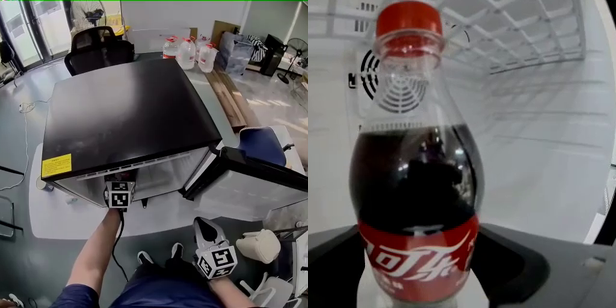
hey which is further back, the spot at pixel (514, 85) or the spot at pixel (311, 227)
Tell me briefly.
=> the spot at pixel (514, 85)
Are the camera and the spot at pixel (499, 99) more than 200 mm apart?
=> yes
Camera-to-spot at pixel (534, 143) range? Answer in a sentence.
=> I'd say 229 mm.
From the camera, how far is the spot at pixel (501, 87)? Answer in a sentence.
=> The camera is 244 mm from the spot at pixel (501, 87).
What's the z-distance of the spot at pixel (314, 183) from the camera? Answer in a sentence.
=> Its depth is about 90 mm.
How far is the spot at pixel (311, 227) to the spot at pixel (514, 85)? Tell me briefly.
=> Around 333 mm, point to point.
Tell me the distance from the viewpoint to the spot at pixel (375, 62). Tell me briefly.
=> Approximately 118 mm.
